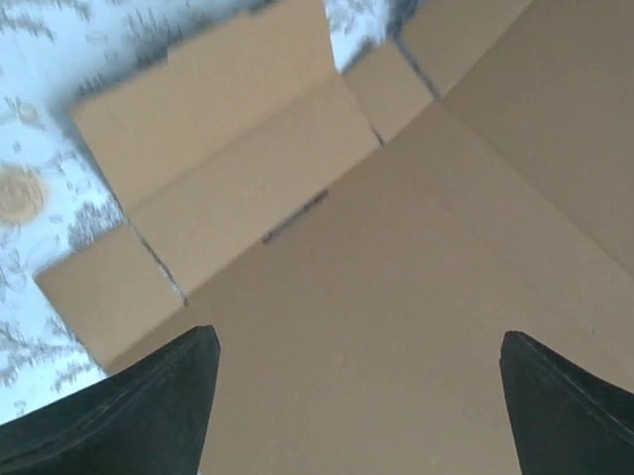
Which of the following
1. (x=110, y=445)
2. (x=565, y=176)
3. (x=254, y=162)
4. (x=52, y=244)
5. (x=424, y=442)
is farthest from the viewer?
(x=565, y=176)

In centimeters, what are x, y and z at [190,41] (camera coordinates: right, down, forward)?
(-6.7, -10.6, 32.1)

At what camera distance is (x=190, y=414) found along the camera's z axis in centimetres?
12.8

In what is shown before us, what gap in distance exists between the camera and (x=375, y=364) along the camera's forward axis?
1.146 feet

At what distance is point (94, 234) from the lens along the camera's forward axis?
12.49 inches

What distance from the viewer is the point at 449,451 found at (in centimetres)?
33.1

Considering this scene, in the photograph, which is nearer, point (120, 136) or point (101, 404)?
point (101, 404)

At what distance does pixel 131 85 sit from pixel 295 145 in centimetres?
11.7

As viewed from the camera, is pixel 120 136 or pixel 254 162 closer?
pixel 120 136

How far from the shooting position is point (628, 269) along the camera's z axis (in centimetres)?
38.6

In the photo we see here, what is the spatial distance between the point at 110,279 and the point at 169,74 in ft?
0.376

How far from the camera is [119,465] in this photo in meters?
0.092

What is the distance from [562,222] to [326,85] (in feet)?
0.637

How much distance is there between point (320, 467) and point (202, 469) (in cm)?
6.6

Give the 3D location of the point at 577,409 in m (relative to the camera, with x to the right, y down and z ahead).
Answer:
(0.044, 0.029, 0.091)

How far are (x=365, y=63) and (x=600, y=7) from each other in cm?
17.7

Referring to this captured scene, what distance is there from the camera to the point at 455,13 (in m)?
0.421

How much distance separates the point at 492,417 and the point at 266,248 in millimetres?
179

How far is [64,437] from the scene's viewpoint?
8.1 centimetres

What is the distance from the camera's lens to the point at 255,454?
320 millimetres

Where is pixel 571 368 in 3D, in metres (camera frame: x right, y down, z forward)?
(0.051, 0.026, 0.108)

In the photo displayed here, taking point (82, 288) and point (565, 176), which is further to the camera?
point (565, 176)

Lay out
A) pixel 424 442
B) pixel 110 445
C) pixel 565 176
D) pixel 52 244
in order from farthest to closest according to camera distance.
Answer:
pixel 565 176 → pixel 424 442 → pixel 52 244 → pixel 110 445
